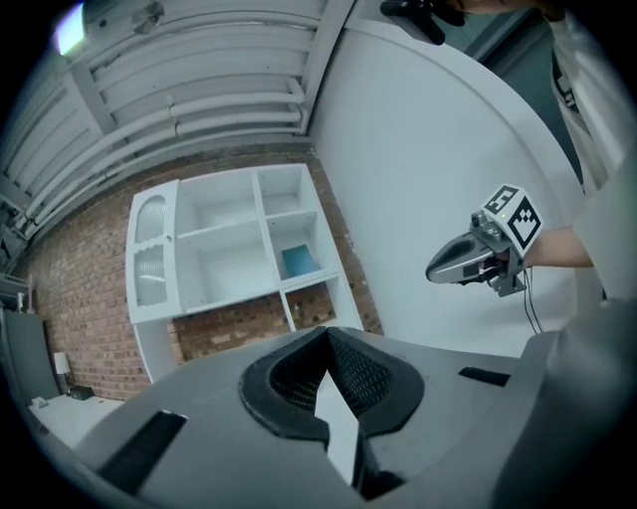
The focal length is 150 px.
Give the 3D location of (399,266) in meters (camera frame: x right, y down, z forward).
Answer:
(0.446, 0.074, 0.807)

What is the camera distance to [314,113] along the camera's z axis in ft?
3.83

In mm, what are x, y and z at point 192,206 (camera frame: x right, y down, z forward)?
(-777, -289, 724)

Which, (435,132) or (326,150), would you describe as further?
(326,150)

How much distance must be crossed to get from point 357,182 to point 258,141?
1024 mm

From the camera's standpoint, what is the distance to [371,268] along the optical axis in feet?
3.34

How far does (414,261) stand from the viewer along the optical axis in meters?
0.71

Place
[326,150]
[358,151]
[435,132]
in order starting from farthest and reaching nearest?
[326,150], [358,151], [435,132]

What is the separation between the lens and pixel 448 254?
0.22m

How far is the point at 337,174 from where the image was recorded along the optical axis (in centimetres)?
110.9

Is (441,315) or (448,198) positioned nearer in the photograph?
(448,198)

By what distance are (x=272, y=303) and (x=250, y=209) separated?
0.61m

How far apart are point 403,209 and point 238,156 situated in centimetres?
132.2

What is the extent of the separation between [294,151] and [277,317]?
54.86 inches

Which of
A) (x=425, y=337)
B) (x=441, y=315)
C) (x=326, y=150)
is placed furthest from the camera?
(x=326, y=150)

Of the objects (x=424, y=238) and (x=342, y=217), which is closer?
(x=424, y=238)

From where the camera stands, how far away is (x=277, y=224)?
2.458 ft

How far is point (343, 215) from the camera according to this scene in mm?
1167

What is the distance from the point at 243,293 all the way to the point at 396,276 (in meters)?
0.88

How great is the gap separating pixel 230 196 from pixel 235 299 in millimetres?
665

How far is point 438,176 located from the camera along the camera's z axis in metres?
0.51

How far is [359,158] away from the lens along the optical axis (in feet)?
2.87

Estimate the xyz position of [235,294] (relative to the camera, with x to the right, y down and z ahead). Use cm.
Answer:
(-47.0, 22.3, 74.4)
